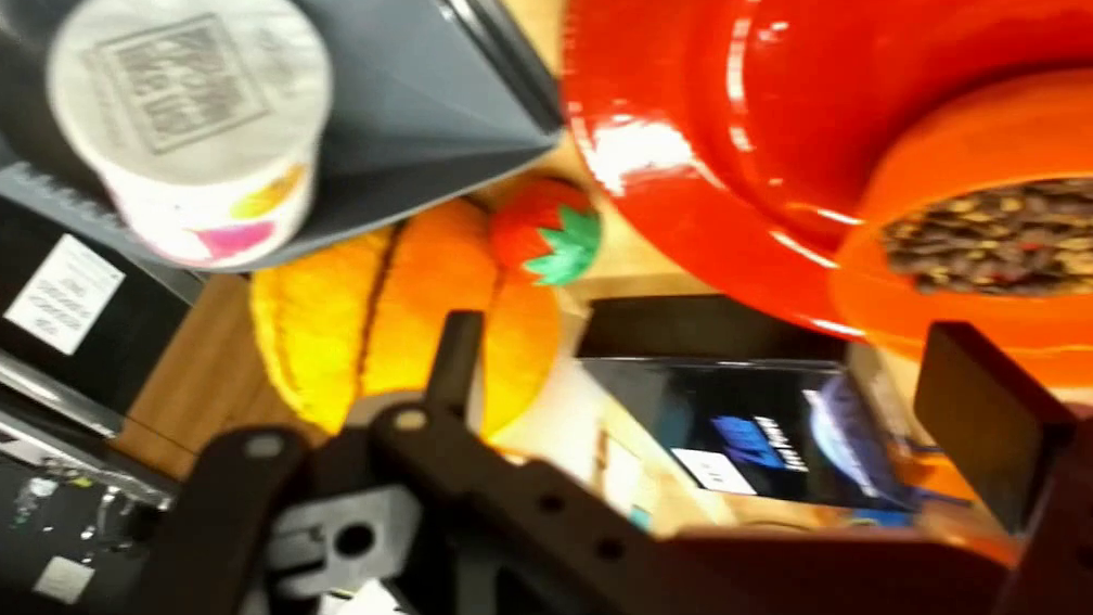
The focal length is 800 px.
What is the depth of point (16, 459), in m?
2.13
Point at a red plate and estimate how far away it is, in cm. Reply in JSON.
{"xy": [689, 8], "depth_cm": 22.3}
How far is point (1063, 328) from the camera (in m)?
0.28
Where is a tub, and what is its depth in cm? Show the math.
Location: (189, 79)
Opposite edges: (101, 182), (314, 27)
Span in the image = √((314 − 101)² + (182 − 27)²) = 263 px
Actual span ≈ 8.5 cm
Distance = focal length × actual span ÷ span in the image = 800 × 8.5 ÷ 263 = 25.9 cm
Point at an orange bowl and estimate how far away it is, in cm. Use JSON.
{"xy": [1036, 128], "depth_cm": 20.6}
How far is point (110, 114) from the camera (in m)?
0.23
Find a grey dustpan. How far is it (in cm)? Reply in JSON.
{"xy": [415, 72], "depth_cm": 28.9}
